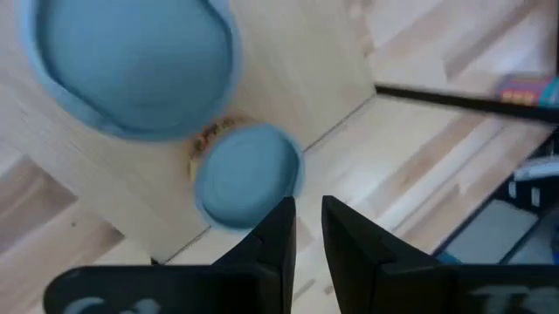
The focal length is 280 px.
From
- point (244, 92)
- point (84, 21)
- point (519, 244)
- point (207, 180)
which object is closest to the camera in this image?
point (84, 21)

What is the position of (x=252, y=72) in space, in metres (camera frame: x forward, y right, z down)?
(0.169, -0.018, -0.052)

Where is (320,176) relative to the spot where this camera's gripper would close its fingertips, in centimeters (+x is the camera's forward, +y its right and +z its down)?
(16.6, 2.8, -0.3)

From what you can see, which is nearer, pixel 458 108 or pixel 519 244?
pixel 458 108

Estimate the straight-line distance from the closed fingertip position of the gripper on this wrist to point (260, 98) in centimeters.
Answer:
9.1

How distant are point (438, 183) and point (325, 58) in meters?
0.27

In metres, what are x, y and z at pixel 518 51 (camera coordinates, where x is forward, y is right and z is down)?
(0.358, 0.302, -0.140)

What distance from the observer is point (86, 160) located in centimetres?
14.4

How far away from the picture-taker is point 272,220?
0.272 ft

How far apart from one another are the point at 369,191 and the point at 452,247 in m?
0.24

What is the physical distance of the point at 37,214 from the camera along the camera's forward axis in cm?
18.0

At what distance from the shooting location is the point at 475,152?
0.39 metres

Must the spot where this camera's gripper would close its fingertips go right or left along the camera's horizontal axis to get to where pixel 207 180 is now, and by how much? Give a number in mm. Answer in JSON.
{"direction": "left", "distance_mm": 47}

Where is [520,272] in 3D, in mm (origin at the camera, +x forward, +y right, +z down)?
(35, 30, 14)

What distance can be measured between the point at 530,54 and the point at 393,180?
264 millimetres

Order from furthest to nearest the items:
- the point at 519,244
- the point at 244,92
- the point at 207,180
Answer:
the point at 519,244
the point at 244,92
the point at 207,180

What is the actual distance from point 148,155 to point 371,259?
13.6cm

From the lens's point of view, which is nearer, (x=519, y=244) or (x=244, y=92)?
(x=244, y=92)

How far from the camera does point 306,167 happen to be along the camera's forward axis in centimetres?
26.4

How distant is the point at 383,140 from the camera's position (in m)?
0.30

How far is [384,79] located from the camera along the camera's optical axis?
27.4 centimetres

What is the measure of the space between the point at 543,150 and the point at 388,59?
15.61 inches

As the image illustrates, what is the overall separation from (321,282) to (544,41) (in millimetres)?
432

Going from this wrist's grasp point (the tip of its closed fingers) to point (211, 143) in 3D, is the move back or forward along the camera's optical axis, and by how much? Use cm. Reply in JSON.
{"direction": "forward", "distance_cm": 3.3}

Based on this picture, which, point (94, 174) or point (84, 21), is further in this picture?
point (94, 174)

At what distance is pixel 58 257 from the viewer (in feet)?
0.63

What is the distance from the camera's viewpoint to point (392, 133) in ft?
0.99
